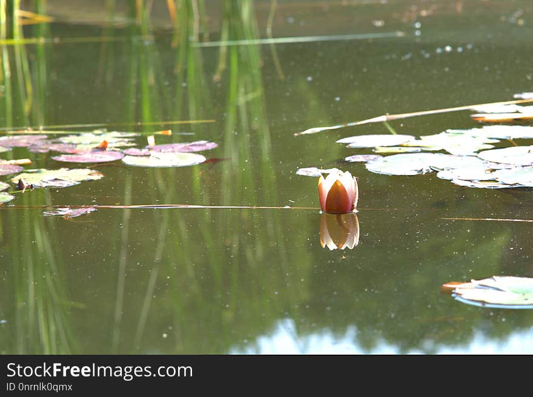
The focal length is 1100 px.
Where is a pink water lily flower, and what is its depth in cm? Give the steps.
Location: (338, 192)
Edges: (337, 213), (340, 170)
Size in pixels = sqrt((340 - 337)**2 + (213 - 170)**2) = 43 px
Real size ~ 6.5 cm
Depth = focal length * real size / size in pixels = 1100 * 6.5 / 43 = 166.3 cm
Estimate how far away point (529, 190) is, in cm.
174.5
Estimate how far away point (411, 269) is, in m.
1.500
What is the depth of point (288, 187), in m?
1.848
